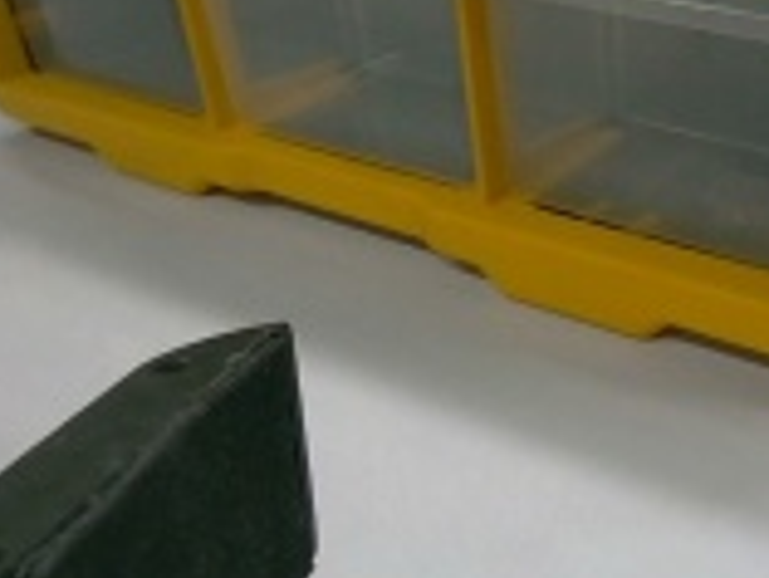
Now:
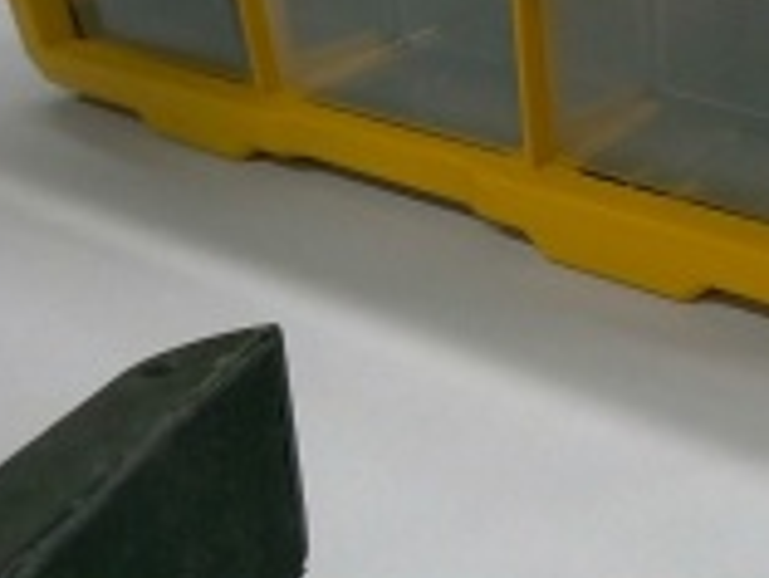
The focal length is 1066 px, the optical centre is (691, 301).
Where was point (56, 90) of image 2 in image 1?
[10, 124]
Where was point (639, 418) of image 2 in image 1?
[592, 466]
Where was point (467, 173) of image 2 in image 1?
[422, 209]
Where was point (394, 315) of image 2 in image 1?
[346, 359]
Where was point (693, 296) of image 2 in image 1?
[652, 334]
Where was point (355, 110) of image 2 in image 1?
[310, 143]
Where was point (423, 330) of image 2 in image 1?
[375, 374]
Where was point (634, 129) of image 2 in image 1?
[589, 163]
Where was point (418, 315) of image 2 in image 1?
[371, 358]
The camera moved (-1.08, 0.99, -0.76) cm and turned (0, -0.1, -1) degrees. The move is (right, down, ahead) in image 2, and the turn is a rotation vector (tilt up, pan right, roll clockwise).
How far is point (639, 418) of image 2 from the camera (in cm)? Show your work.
Same point in image 1: (592, 466)
Lens distortion: small
With the camera's turn undone = (592, 466) rotated by (0, 0.1, 1) degrees = (591, 464)
Disparity in x = 591 - 639 = -48 px
Pixels from centre = 591 - 691 = -100 px
Depth = (focal length · move right - pixels from centre · move ahead) / disparity = (1066 · (-1.08) - (-100) · (-0.76)) / (-48) = (-1151.28 - 76) / (-48) = -1227.28 / (-48) = 25.6 cm
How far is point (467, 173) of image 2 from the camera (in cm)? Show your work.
Same point in image 1: (422, 209)
Lens distortion: small
With the camera's turn undone = (422, 209) rotated by (0, 0.1, 1) degrees = (426, 204)
Disparity in x = 426 - 467 = -41 px
Pixels from centre = 426 - 691 = -265 px
Depth = (focal length · move right - pixels from centre · move ahead) / disparity = (1066 · (-1.08) - (-265) · (-0.76)) / (-41) = (-1151.28 - 201.4) / (-41) = -1352.68 / (-41) = 33.0 cm
